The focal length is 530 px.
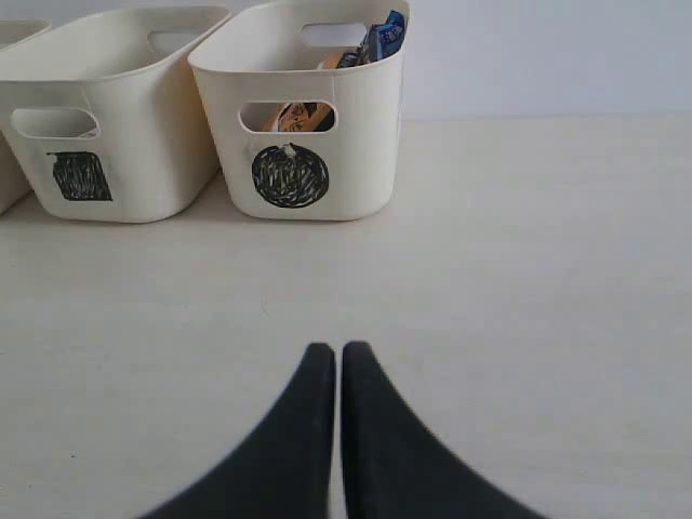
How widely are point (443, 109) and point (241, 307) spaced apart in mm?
387

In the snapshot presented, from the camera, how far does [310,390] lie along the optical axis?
92 millimetres

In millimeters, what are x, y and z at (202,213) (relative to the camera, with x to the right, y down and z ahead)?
(-137, -22, 517)

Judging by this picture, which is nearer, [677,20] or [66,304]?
[66,304]

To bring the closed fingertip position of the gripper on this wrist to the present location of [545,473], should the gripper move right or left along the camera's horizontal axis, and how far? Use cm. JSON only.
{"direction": "right", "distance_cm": 10.5}

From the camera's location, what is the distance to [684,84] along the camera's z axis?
1.992 feet

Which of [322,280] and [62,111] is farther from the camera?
[62,111]

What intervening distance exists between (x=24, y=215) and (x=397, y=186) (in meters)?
0.374

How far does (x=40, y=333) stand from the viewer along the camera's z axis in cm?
39.4

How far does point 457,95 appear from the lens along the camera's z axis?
0.646 metres

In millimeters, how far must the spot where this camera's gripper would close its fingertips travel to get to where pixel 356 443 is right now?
41

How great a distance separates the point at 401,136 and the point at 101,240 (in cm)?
34.3

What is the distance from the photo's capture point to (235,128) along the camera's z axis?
43.7cm

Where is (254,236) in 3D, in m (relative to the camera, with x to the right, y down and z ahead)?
(-0.080, 0.000, 0.479)

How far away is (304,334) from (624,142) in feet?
1.381

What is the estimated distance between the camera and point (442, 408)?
1.036 ft

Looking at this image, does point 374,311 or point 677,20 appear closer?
point 374,311

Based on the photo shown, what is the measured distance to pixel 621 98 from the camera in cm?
62.5

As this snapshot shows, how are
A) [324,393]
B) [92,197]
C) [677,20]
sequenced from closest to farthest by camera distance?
[324,393] < [92,197] < [677,20]

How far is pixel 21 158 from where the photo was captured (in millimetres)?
485

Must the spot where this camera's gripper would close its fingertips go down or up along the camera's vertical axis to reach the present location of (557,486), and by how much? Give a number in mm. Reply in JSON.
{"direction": "down", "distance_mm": 95}

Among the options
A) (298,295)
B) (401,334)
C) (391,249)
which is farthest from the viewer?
(391,249)

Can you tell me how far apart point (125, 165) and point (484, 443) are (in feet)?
1.188

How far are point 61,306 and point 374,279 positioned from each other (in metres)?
0.245

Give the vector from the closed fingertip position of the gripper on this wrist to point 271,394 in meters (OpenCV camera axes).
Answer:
(-0.044, 0.066, 0.213)

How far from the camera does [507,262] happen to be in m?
0.423

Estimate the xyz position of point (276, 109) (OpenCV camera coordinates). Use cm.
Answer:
(-6.0, -11.2, 46.9)
